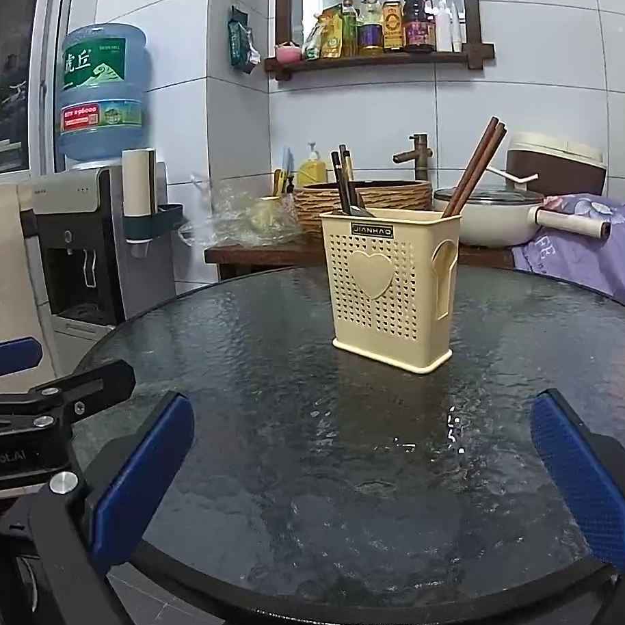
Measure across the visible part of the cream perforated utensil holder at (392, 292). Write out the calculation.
Actual span: about 13.9 cm
Edges: (329, 286), (454, 294)
Span in the image = sqrt((454 - 329)^2 + (294 - 286)^2) = 125 px
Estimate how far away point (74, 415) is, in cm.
12.1
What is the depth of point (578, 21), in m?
1.104
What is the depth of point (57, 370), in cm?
105.7
